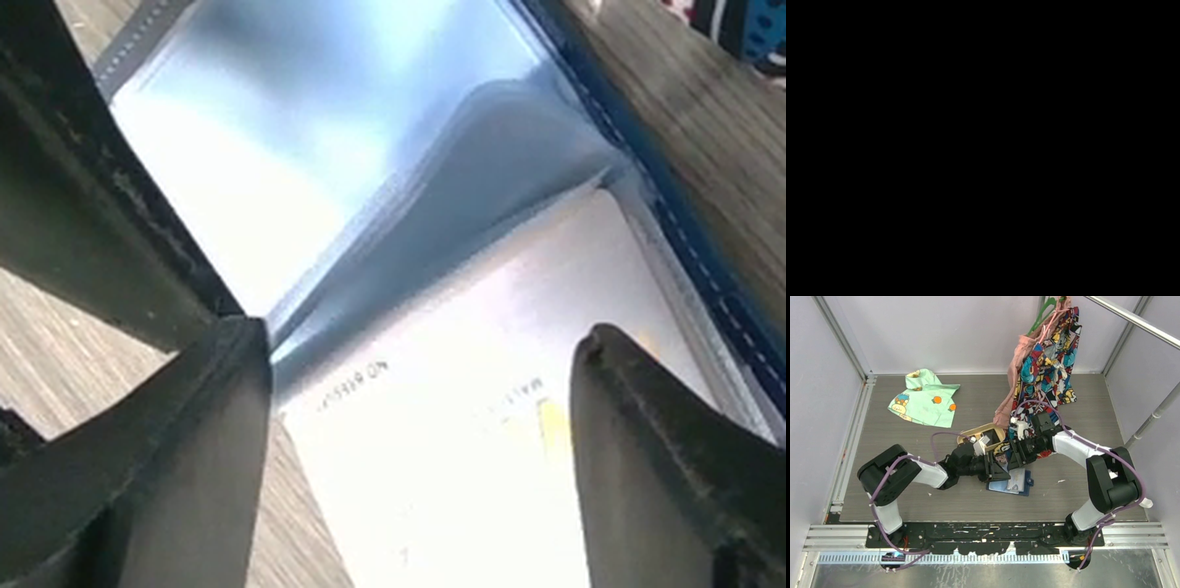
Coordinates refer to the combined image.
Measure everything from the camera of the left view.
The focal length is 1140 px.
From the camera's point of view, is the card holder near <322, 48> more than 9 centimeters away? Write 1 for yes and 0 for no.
1
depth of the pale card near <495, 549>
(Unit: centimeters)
approximately 19.3 centimeters
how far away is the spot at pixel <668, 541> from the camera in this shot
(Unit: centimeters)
approximately 8.3 centimeters
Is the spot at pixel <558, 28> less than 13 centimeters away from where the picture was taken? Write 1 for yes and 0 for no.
0
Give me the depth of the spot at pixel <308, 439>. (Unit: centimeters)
approximately 21.8 centimeters
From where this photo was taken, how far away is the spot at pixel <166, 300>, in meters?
approximately 0.176 meters
